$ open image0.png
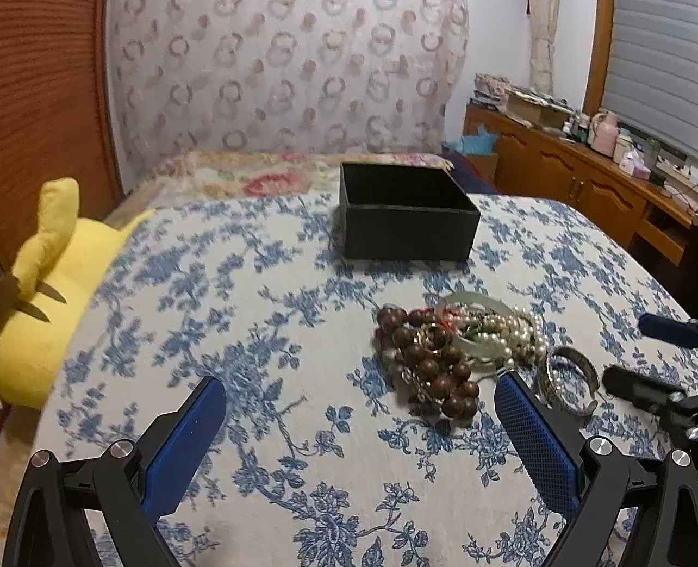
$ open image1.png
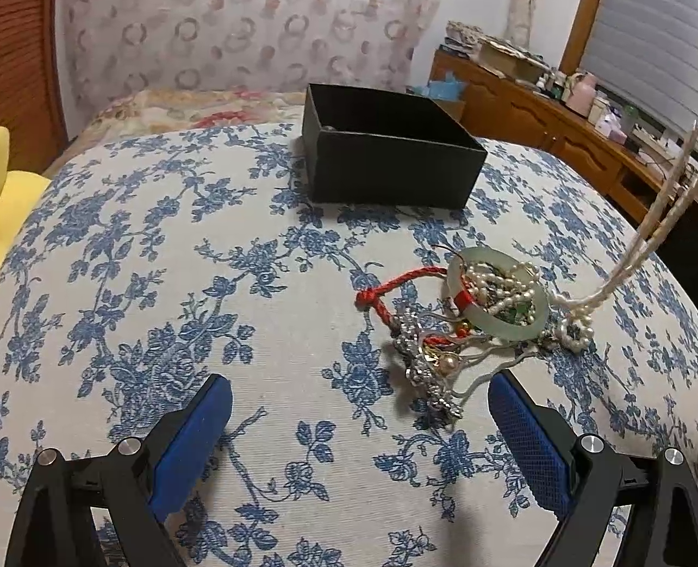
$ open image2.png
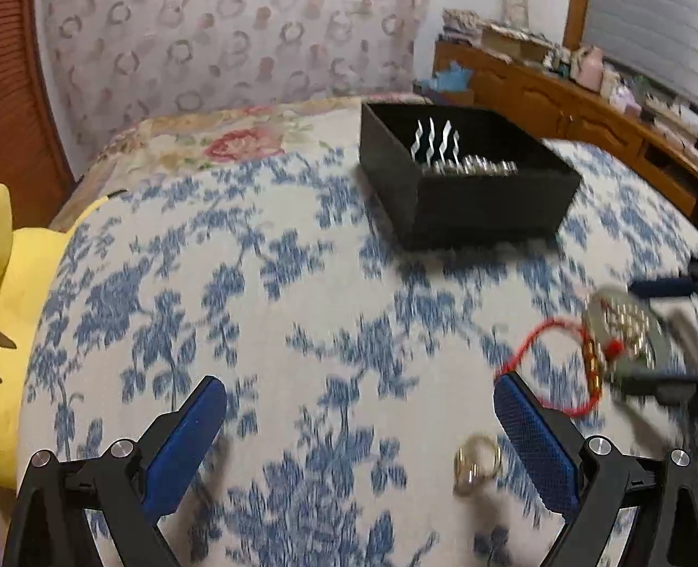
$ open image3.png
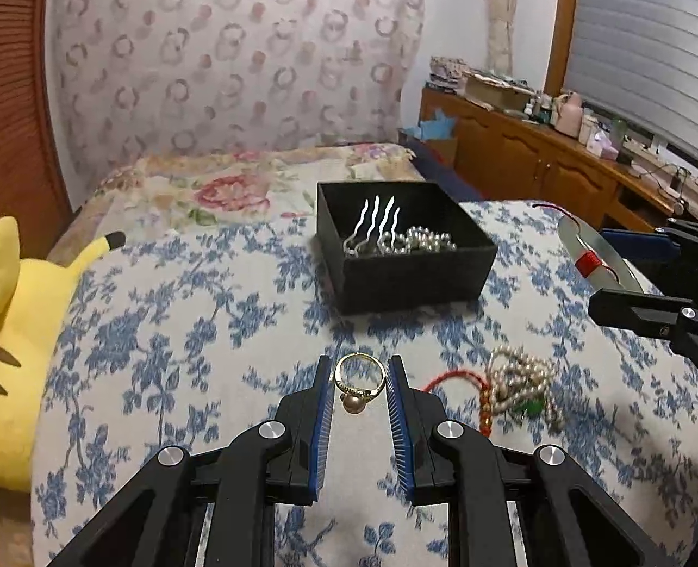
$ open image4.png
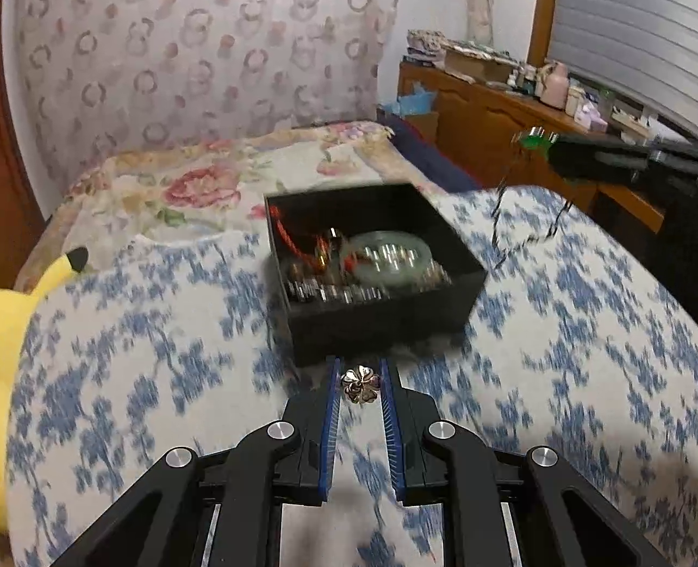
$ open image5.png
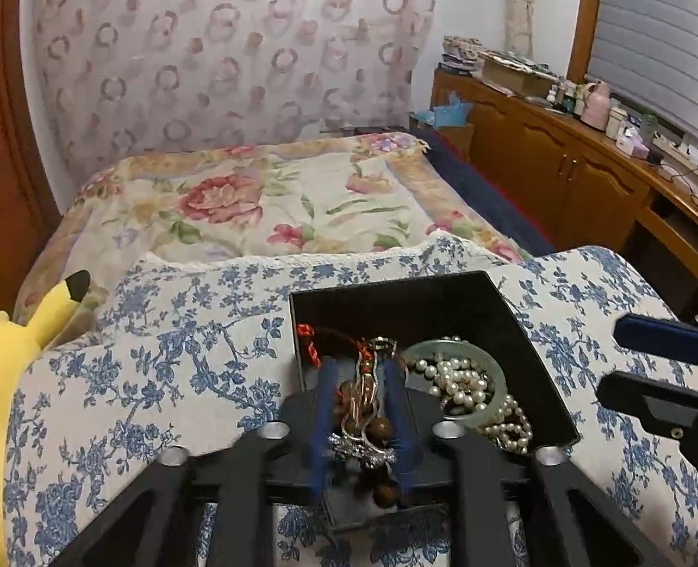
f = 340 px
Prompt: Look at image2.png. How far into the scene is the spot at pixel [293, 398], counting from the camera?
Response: 5 inches

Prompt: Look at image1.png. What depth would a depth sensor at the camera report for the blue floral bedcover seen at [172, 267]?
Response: 7 inches

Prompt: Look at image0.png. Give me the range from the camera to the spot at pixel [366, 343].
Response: 9 inches

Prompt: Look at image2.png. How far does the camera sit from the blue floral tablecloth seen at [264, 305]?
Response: 7 inches

